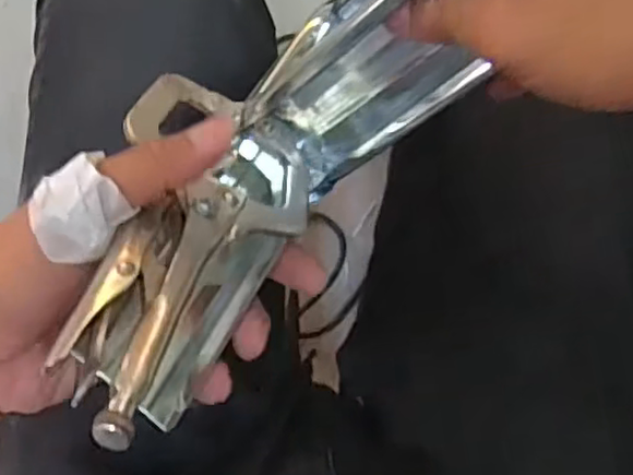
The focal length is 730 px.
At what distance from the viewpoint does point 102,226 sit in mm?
234

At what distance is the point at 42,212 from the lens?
0.23 meters

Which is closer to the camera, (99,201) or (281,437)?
(99,201)

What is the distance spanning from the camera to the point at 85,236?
0.759ft

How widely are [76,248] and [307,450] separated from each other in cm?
22.0

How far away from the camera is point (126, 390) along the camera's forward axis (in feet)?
0.70

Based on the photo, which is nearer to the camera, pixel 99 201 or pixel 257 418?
pixel 99 201

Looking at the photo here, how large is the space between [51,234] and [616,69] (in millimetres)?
175

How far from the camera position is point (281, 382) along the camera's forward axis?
0.41m

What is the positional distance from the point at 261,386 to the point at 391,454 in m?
0.08

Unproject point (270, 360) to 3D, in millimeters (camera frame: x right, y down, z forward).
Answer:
(-27, 67, 409)

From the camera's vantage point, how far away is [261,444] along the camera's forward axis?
40.2 centimetres

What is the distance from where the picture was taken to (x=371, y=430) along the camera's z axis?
1.355ft

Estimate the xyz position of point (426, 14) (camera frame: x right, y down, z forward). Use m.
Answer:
(0.038, -0.078, 0.255)

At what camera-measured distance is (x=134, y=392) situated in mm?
214

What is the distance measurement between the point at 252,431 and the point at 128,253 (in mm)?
193

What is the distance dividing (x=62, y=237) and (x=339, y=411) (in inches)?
8.94

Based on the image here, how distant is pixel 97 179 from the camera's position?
0.23m

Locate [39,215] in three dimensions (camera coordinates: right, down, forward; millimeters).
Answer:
(-89, -7, 226)
